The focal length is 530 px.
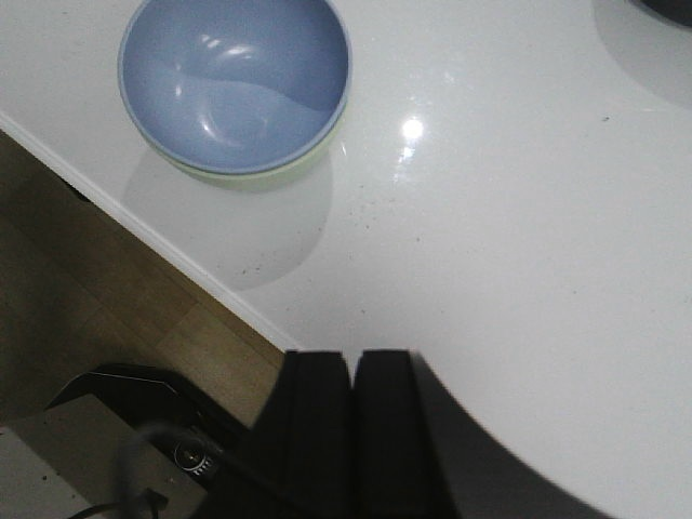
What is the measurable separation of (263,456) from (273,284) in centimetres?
26.3

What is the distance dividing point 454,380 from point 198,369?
34.17 inches

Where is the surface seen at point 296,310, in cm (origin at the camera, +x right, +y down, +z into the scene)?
(-2.9, 4.0, 33.5)

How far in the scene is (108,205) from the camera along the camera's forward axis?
357mm

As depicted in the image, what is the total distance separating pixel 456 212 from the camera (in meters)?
0.36

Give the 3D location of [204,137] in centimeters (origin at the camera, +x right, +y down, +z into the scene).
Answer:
(-9.0, -7.2, 35.0)

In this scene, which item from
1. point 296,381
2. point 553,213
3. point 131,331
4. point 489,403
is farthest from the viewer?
point 131,331

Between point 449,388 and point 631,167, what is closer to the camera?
point 449,388

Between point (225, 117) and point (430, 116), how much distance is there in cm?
14.5

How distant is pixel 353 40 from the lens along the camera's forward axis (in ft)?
1.34

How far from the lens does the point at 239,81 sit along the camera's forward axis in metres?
0.36

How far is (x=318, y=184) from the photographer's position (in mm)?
365

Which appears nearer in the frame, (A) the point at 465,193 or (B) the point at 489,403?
(B) the point at 489,403

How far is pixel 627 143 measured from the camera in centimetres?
38.3

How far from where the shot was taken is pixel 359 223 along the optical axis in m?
0.36

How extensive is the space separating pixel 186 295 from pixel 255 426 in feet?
3.64

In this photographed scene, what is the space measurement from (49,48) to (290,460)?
0.42 m

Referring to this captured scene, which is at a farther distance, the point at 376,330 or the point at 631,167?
the point at 631,167

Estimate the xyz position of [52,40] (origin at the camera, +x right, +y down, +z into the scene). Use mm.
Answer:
(-215, -153, 398)

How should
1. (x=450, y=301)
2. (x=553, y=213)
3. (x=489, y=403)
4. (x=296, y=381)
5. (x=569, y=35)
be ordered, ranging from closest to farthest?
(x=296, y=381) < (x=489, y=403) < (x=450, y=301) < (x=553, y=213) < (x=569, y=35)

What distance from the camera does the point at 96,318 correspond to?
1130 mm

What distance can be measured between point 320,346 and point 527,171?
0.616ft

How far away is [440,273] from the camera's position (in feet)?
1.14
